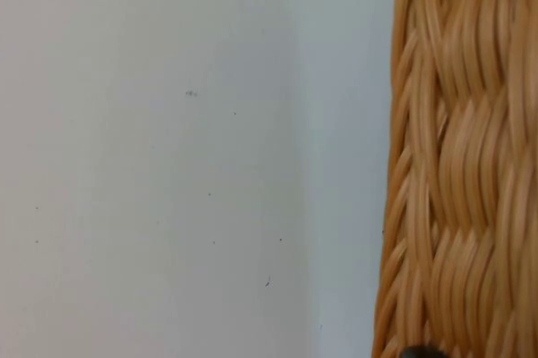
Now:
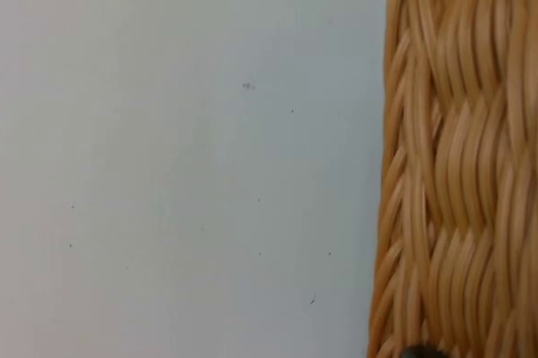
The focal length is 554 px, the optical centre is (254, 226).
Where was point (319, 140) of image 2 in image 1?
[261, 137]
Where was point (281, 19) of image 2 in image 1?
[217, 32]
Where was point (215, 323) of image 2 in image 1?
[176, 304]
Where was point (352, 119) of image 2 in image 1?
[292, 117]
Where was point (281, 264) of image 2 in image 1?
[235, 249]
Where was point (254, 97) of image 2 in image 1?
[198, 102]
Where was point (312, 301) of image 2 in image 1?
[267, 281]
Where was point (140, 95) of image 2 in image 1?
[93, 106]
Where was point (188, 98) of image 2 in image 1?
[137, 106]
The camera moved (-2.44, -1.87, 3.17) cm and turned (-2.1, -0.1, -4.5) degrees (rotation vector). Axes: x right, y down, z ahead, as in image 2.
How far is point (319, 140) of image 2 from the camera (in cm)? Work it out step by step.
In image 1: (261, 137)
Lens distortion: small
With the camera's turn undone = (261, 137) rotated by (2.1, 0.1, 4.5) degrees = (270, 117)
Disparity in x = 270 − 319 = -49 px
Pixels from centre = 270 − 254 = 16 px
Depth = (focal length × move right − pixels from centre × move ahead) / disparity = (554 × (-2.44) − 16 × 3.17) / (-49) = (-1351.76 − 50.72) / (-49) = -1402.48 / (-49) = 28.6 cm
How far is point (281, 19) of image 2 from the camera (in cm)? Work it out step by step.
In image 1: (217, 32)
Lens distortion: small
With the camera's turn undone = (217, 32) rotated by (2.1, 0.1, 4.5) degrees = (234, 7)
Disparity in x = 234 − 281 = -47 px
Pixels from centre = 234 − 254 = -20 px
Depth = (focal length × move right − pixels from centre × move ahead) / disparity = (554 × (-2.44) − (-20) × 3.17) / (-47) = (-1351.76 − (-63.4)) / (-47) = -1288.36 / (-47) = 27.4 cm
